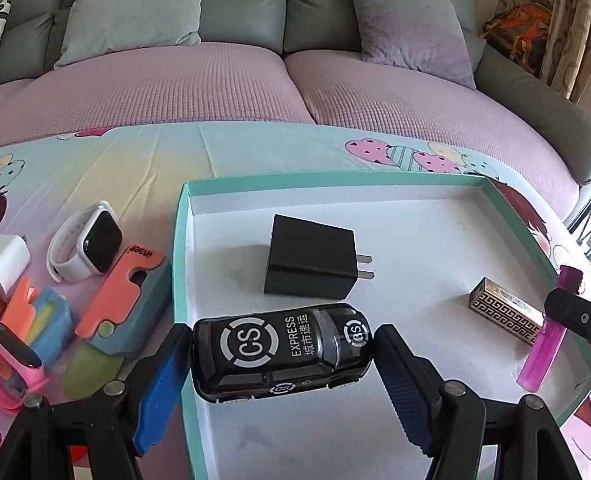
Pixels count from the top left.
1. Which is farther from the spot the photo was taken from, the white watch at (87, 242) or the black toy car at (277, 353)? Reply in plain English.
Of the white watch at (87, 242) and the black toy car at (277, 353), the camera is farther from the white watch.
2. Between the spot at pixel (246, 148) and the black toy car at (277, 353), how far is it? Measure in m. Reply in plain English.
Taking depth into account, the black toy car at (277, 353) and the spot at pixel (246, 148) are 0.236 metres apart.
3. What's the distance to the teal-rimmed tray at (179, 255) from the camera position? Measure in m. Reply in plain English.
The camera's distance to the teal-rimmed tray at (179, 255) comes out to 0.161 metres.
4. I need the actual distance from the white watch at (87, 242) to the black charger at (310, 259), not the on-screen one. Measure in m. Reply in plain English.
The straight-line distance between the white watch at (87, 242) and the black charger at (310, 259) is 0.139 metres.
5. Roughly how far is the spot at pixel (33, 356) from the teal-rimmed tray at (179, 255) in the actual scene? Measure in m. Reply in plain English.
The estimated distance from the teal-rimmed tray at (179, 255) to the spot at pixel (33, 356) is 0.106 metres.
6. If I drew a straight line from the spot at pixel (355, 378) to the spot at pixel (58, 352), how long would it be? Measure in m. Reply in plain English.
As the crow flies, the spot at pixel (355, 378) to the spot at pixel (58, 352) is 0.165 metres.
7. Which sits in front relative to the camera, the spot at pixel (355, 378) or the black charger at (310, 259)? Reply in plain English.
In the depth comparison of the spot at pixel (355, 378) and the black charger at (310, 259), the closer one is the spot at pixel (355, 378).
8. Need depth of the spot at pixel (323, 241) from the camera. Measure in m. Reply in plain English.
The spot at pixel (323, 241) lies at roughly 0.176 metres from the camera.
